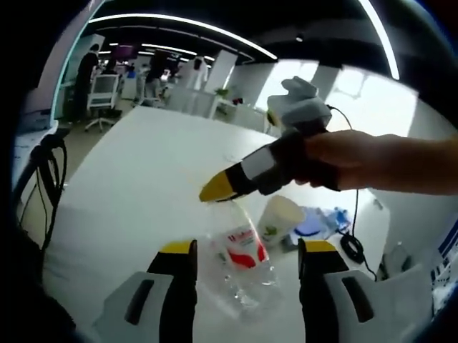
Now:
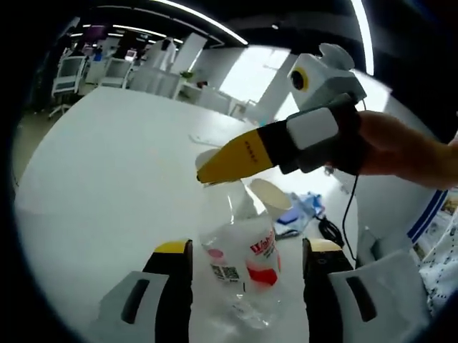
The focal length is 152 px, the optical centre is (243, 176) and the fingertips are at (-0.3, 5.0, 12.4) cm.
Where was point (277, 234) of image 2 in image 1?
[294, 244]
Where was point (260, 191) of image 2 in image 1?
[277, 207]
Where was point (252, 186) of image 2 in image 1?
[271, 202]
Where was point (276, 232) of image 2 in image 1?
[292, 242]
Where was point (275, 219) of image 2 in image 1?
[290, 230]
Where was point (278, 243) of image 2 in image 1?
[292, 252]
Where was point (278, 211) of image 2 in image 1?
[291, 224]
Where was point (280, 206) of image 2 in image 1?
[293, 219]
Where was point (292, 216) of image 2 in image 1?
[313, 229]
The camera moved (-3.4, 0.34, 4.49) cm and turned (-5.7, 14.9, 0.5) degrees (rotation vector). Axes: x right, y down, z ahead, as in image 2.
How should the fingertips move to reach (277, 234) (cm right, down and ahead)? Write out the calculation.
Same point in image 1: (294, 244)
Lens distortion: too large to triangulate
Depth by eye: about 25.4 cm
Right of the camera: about 6.0 cm
Down from the camera: about 10.3 cm
From the fingertips = (right, down, depth) - fingertips = (6.0, 10.3, 25.4) - (-0.3, 5.0, 12.4) = (6.3, 5.3, 13.0) cm
If I closed now, would that point be between the fingertips? no
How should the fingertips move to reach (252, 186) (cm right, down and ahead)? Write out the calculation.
Same point in image 1: (271, 202)
Lens distortion: small
Corrected for the turn = (271, 202) rotated by (5.7, -14.9, -0.5) degrees = (231, 186)
Shift in x = 231 - 252 = -21 px
Pixels from centre = 231 - 243 = -12 px
Depth = (focal length * move right - pixels from centre * move ahead) / shift = (152 * (-3.4) - (-12) * 4.49) / (-21) = (-516.8 - (-53.88)) / (-21) = -462.92 / (-21) = 22.0 cm
Right of the camera = (x - centre x) * depth / focal length = (252 - 243) * 22.0 / 152 = 1.3 cm
Down from the camera = (y - centre y) * depth / focal length = (186 - 176) * 22.0 / 152 = 1.4 cm
From the fingertips = (right, down, depth) - fingertips = (1.3, 1.4, 22.0) - (-0.3, 5.0, 12.4) = (1.6, -3.6, 9.6) cm
If I closed now, would that point be between the fingertips? no
